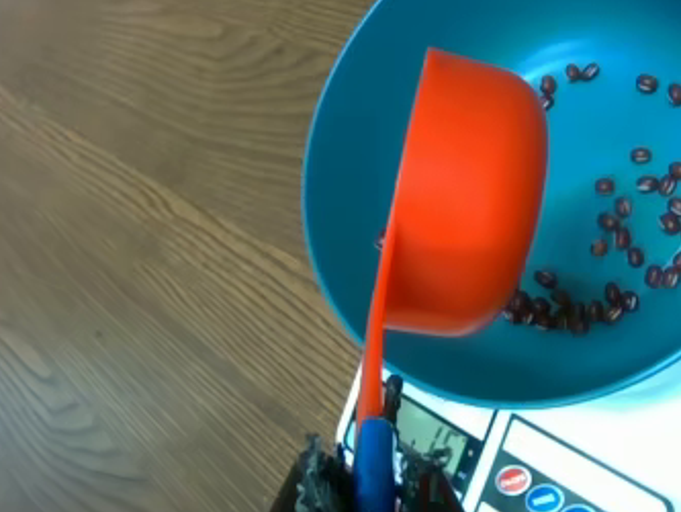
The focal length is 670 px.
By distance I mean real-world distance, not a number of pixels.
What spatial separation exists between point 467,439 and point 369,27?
171mm

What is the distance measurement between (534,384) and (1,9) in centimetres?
75.3

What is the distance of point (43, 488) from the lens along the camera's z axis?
1.586 ft

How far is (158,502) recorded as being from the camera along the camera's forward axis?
1.343 feet

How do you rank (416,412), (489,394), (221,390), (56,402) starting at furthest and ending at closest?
(56,402) > (221,390) > (416,412) > (489,394)

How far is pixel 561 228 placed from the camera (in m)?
0.249

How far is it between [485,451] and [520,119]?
0.174m

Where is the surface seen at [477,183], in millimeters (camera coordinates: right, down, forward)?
(27, -14, 129)

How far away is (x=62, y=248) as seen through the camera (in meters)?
0.544

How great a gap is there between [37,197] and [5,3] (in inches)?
11.37

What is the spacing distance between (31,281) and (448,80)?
19.90 inches

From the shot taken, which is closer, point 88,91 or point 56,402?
point 56,402

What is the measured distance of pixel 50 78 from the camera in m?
0.628

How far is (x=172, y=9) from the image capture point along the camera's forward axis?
0.531 meters

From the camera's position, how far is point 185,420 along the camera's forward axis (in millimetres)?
412

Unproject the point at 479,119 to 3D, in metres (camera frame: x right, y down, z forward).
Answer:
(0.029, -0.028, 0.134)

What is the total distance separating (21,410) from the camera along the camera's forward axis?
1.722ft

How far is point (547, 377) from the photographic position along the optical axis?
0.217m

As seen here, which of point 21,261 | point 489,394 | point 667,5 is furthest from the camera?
point 21,261

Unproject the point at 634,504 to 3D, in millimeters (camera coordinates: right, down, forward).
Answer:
(105, 89, 230)

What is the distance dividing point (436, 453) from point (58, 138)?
1.505ft

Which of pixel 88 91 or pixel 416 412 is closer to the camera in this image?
pixel 416 412

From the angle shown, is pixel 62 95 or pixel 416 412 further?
pixel 62 95
